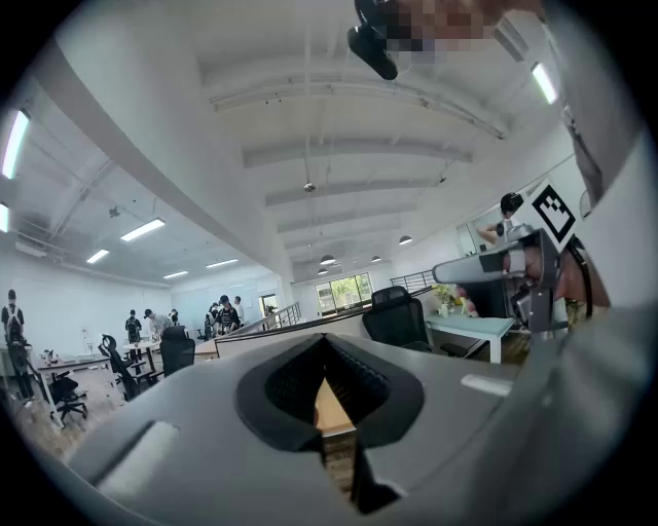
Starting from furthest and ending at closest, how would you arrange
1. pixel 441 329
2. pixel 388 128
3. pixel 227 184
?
pixel 388 128, pixel 227 184, pixel 441 329

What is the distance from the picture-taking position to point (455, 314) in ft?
3.626

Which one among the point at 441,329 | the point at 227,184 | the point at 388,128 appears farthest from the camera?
the point at 388,128

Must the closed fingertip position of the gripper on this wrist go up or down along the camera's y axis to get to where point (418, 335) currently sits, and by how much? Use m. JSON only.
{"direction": "down", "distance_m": 0.577}

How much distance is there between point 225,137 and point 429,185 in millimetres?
5515

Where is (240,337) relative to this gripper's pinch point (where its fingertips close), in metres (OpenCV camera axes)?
(-0.781, 0.627, 1.097)

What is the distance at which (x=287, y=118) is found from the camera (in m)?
1.844

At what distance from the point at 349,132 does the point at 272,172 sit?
169.7cm

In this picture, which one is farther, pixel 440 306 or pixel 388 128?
pixel 388 128

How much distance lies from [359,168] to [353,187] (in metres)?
0.626

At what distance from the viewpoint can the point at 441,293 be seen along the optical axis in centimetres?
120.5

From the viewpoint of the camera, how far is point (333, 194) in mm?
3984

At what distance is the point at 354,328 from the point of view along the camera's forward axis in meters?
1.306

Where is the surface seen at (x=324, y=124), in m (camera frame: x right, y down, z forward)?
(-0.036, -2.245, 2.059)

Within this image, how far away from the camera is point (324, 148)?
251.6 cm

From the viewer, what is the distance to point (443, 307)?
1.187 m

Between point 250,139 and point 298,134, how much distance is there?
810 mm

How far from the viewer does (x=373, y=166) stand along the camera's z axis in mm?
3394

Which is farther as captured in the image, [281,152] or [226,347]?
[281,152]

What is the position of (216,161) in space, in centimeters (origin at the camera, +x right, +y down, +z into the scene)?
(-130.1, -118.4, 142.2)

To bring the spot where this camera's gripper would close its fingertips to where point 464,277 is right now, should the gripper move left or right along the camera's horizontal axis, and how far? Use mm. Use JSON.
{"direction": "right", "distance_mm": 133}

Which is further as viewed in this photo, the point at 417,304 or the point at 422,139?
the point at 422,139

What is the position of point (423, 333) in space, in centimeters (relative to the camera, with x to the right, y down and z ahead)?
(82.6, 61.6, 113.9)

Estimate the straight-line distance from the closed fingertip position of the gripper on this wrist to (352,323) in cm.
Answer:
131.9

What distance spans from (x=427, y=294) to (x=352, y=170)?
325.4cm

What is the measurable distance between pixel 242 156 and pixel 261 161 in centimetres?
38.1

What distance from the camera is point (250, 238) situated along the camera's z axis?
2.522m
